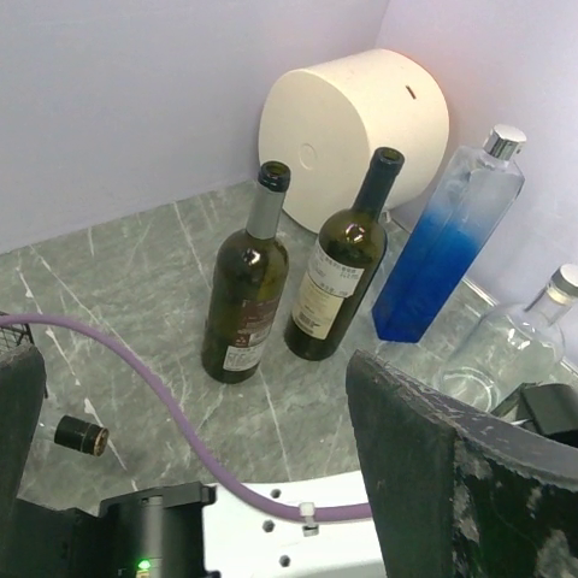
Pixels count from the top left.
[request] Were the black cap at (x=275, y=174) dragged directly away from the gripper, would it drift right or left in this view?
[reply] Right
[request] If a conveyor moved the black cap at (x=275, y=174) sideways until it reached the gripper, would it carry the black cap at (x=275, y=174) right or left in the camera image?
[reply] Left
